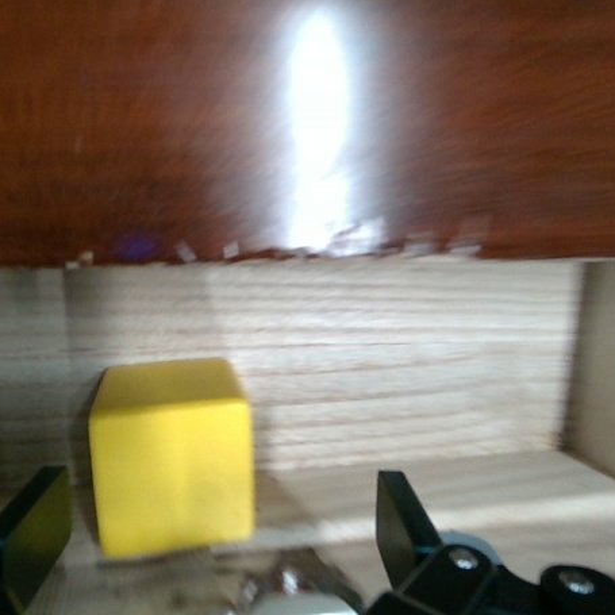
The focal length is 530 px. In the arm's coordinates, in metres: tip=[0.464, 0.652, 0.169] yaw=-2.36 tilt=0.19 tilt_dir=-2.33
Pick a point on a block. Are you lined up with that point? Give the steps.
Block: pixel (173, 453)
Going straight down, the gripper lands at: (225, 474)
Error right in the image ≈ -0.016 m
Error up in the image ≈ 0.009 m
Image right, in the arm's axes = (cos(yaw), sin(yaw)) = (cos(-2.36), sin(-2.36)) = (-0.710, -0.704)
Image up, in the arm's axes = (-sin(yaw), cos(yaw)) = (0.704, -0.710)
Move = error right * image right + error up * image up = -0.016 * (-0.710, -0.704) + 0.009 * (0.704, -0.710) = (0.018, 0.005) m
Goal = tip + move = (0.464, 0.652) + (0.018, 0.005) = (0.482, 0.657) m
Distance to move = sqrt(0.018^2 + 0.005^2) = 0.019 m
Lined up (within 0.02 m)? 0.019 < 0.02, so yes
